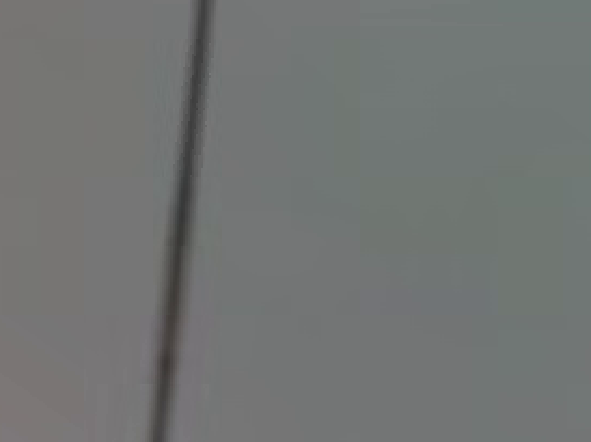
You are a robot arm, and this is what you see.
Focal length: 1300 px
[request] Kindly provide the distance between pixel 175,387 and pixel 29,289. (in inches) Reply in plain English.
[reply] About 2.0 inches apart.
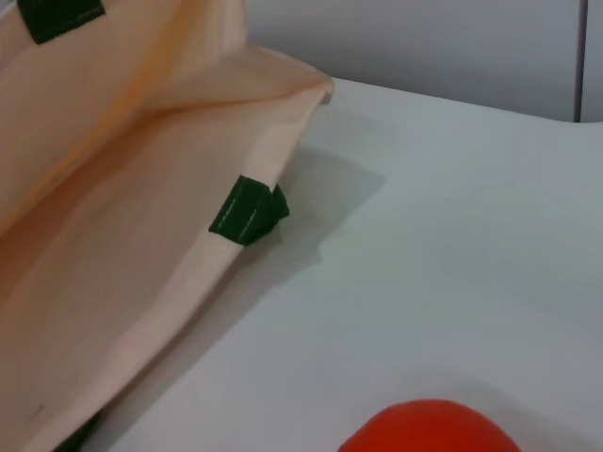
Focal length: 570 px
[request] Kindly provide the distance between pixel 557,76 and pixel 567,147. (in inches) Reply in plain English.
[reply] About 2.6 inches apart.
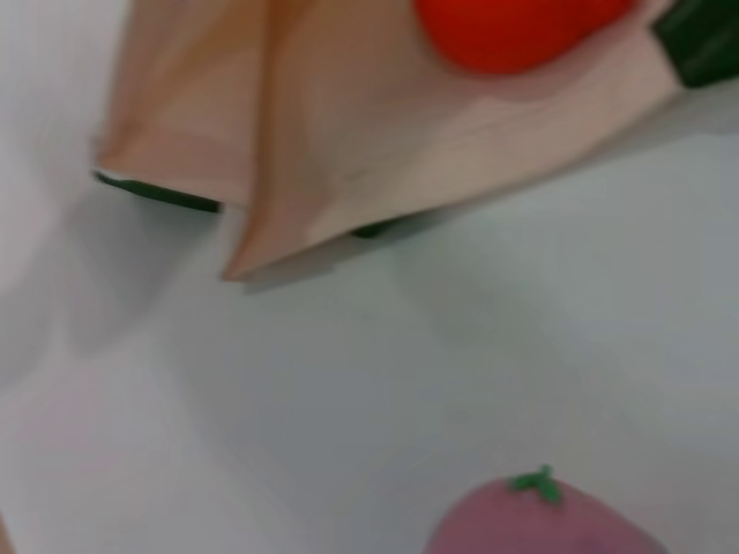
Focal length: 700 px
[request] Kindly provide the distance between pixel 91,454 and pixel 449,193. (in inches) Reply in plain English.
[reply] About 8.5 inches apart.
